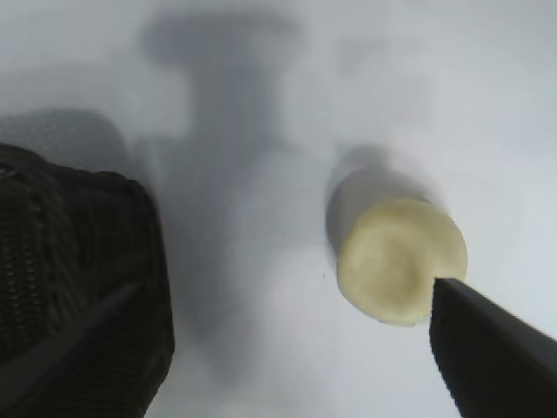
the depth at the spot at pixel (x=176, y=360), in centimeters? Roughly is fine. 29 centimeters
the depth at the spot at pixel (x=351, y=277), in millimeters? 216 millimeters
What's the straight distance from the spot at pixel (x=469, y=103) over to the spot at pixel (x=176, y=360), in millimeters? 237 millimeters
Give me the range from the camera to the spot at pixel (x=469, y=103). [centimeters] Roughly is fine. 24 centimeters
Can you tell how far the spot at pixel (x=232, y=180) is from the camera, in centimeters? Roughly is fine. 28 centimeters
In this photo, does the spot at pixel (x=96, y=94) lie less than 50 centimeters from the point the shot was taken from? Yes
